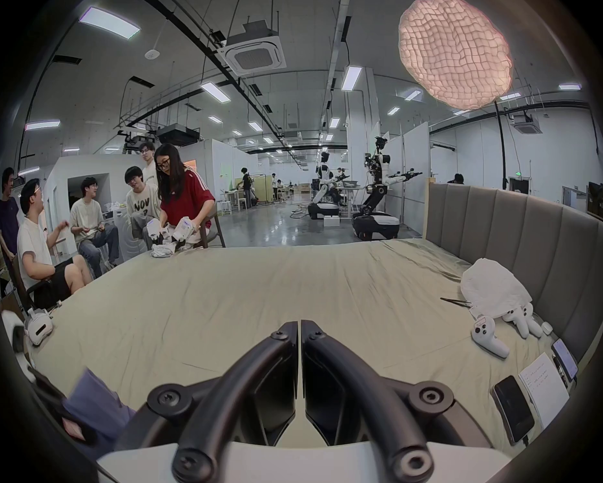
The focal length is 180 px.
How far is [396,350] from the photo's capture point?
31.7 centimetres

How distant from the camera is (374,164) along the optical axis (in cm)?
236.6

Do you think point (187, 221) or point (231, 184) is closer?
point (187, 221)

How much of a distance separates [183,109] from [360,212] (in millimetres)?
7527

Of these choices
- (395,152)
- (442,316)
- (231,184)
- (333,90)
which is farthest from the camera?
(231,184)

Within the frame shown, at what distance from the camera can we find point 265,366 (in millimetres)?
61

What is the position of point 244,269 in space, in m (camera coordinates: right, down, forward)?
(-0.245, 0.117, 0.752)

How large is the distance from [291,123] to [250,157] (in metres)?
2.32

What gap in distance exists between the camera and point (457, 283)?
1.642 ft

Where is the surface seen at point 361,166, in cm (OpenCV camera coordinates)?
(194.0, -242.5, 543.3)

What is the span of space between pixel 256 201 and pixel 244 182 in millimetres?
867

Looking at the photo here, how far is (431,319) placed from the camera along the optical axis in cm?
37.9

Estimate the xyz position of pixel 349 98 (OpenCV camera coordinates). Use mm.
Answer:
(1611, -4796, 4807)

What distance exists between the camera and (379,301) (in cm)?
49.2

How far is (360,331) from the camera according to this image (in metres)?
0.39

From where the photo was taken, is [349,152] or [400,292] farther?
[349,152]

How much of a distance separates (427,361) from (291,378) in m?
0.37

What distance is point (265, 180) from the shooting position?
275.27 inches

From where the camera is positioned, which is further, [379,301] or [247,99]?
[247,99]

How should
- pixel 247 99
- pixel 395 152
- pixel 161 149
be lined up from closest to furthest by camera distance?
pixel 161 149 → pixel 395 152 → pixel 247 99

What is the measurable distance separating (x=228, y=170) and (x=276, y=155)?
2.07 meters

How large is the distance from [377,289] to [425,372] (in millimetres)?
326

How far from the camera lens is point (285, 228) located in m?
3.69
